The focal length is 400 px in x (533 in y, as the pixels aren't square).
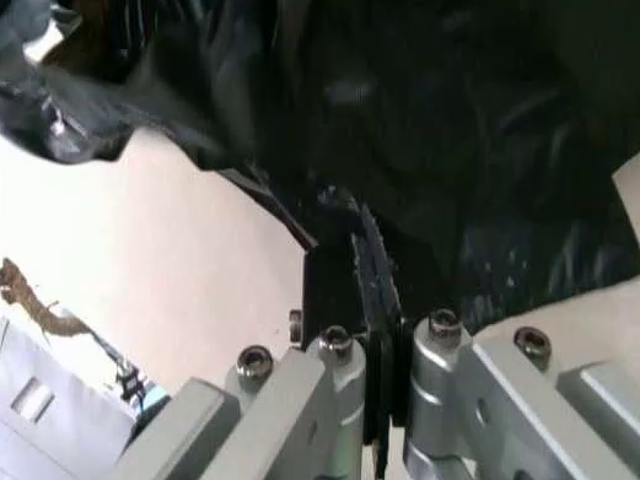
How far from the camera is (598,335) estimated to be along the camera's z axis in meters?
0.347

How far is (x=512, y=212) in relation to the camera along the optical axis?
277mm

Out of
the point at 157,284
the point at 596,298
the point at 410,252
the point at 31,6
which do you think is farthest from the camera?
the point at 157,284

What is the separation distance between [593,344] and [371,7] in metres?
0.296

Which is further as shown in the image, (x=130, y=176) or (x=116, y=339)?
(x=116, y=339)

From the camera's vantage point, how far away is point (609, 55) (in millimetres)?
220

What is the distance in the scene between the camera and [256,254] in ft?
1.413

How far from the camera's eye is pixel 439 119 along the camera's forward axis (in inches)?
9.92

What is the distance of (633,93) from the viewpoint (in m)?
0.227

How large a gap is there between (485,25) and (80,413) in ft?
3.800

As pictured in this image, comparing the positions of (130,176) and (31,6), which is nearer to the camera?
(31,6)

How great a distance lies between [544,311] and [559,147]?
0.461 ft

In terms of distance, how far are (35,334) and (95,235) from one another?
715 millimetres

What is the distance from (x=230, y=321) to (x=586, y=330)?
0.379 meters

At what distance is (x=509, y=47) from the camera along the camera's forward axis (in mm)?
236

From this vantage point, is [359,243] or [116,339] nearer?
[359,243]

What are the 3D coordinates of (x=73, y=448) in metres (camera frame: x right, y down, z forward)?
(-0.627, 0.397, 0.997)

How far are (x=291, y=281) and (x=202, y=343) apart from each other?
0.192 m

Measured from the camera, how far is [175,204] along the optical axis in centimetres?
43.0

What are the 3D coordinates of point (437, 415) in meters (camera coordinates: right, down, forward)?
(0.027, 0.030, 0.092)

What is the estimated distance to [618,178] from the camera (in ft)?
0.913

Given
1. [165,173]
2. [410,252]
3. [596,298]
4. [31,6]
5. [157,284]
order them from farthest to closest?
[157,284], [165,173], [596,298], [31,6], [410,252]

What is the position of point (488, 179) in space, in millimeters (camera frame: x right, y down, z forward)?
(111, -30, 264)
